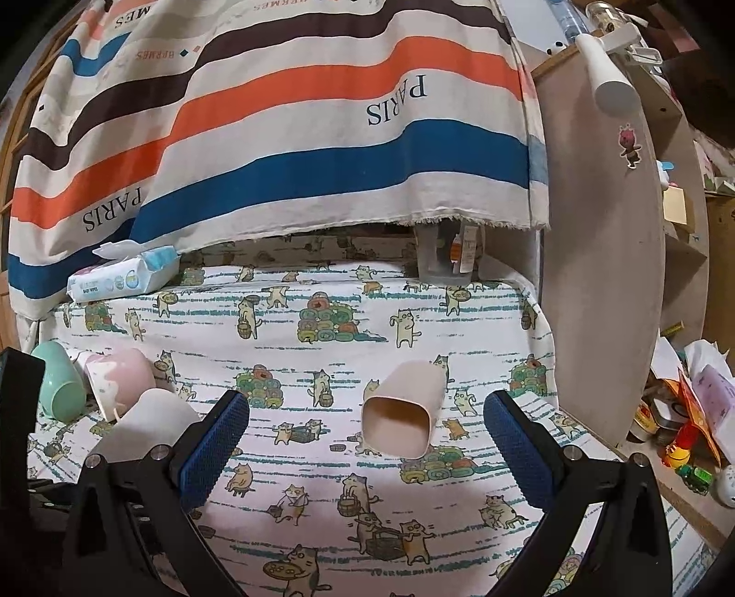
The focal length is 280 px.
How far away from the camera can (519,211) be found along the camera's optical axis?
0.295m

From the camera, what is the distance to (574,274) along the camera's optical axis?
11.38 inches

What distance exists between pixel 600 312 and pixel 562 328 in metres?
0.073

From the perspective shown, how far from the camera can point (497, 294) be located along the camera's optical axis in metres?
0.366

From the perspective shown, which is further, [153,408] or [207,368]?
[207,368]

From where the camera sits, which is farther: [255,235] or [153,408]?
[255,235]

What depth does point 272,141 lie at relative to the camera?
1.041ft

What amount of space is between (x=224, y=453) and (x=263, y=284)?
1.037 ft

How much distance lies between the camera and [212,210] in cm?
36.5

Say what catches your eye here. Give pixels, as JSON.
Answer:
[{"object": "squarish beige tumbler", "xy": [404, 408]}]

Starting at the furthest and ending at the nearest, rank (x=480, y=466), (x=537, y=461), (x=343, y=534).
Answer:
(x=480, y=466), (x=343, y=534), (x=537, y=461)

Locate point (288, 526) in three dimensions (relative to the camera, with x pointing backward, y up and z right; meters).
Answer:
(-0.161, -0.165, -0.060)

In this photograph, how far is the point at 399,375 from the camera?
0.979 feet

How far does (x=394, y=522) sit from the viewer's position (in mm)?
172

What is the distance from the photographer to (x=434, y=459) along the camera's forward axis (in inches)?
9.75

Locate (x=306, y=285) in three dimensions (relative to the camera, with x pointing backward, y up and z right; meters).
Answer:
(-0.349, 0.030, -0.077)

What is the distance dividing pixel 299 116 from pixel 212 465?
394 mm

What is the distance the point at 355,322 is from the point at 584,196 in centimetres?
33.6
